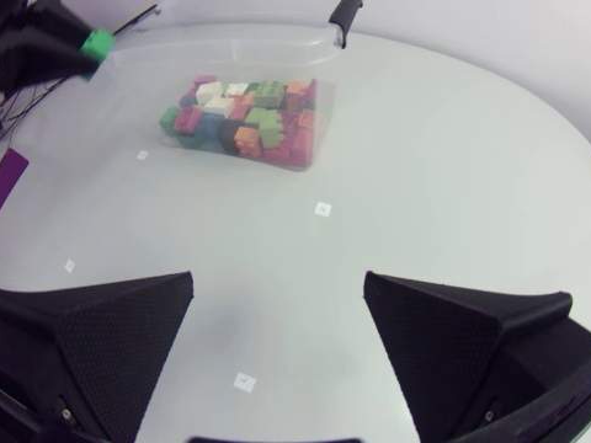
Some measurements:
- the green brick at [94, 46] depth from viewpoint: 141 millimetres
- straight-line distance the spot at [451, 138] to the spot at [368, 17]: 353 millimetres
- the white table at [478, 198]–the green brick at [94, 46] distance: 426 millimetres
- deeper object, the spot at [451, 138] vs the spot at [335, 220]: the spot at [451, 138]
